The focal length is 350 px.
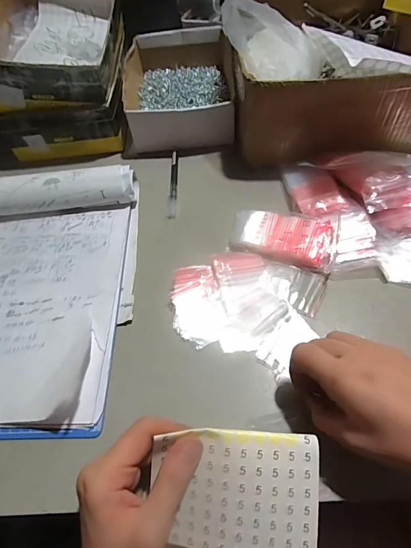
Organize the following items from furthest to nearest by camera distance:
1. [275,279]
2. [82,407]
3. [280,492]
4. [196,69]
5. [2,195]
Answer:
[196,69] > [2,195] > [275,279] > [82,407] > [280,492]

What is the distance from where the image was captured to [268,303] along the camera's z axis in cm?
37.3

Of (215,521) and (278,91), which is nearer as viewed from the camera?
(215,521)

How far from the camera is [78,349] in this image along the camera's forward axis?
1.181 ft

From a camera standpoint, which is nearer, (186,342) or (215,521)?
(215,521)

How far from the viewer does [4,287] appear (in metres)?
0.418

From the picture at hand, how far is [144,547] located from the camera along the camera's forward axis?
22.1 centimetres

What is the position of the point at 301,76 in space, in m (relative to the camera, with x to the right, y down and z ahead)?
(0.121, -0.250, 0.444)

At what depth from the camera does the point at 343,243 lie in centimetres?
39.5

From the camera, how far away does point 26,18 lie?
59.8 centimetres

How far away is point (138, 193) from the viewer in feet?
1.593

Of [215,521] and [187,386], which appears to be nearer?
[215,521]

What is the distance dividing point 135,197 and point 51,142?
183mm

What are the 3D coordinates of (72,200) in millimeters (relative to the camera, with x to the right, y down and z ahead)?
(-171, -95, 452)

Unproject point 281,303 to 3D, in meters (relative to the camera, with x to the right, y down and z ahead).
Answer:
(0.082, 0.032, 0.372)

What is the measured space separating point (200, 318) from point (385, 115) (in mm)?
343

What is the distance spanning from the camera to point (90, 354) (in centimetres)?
35.8

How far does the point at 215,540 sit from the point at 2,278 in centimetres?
35.9

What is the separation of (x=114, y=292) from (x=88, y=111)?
0.285 metres

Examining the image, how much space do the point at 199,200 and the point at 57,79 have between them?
0.247m

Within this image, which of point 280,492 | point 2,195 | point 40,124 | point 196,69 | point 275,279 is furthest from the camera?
point 196,69

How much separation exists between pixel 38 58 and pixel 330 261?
51.5 cm

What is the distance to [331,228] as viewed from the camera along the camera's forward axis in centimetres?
40.0
